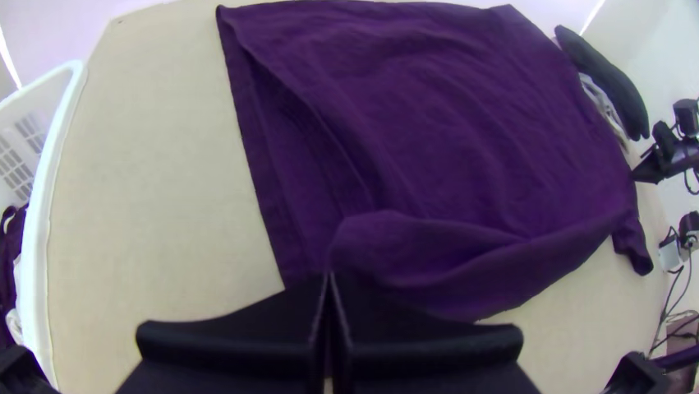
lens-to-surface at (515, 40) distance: 414 millimeters.
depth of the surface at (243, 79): 221 millimeters.
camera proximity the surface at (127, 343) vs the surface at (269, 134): The surface at (127, 343).
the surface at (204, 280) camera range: 145 millimeters.
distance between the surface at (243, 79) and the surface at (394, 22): 228 millimeters.
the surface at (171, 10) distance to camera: 280 millimeters.
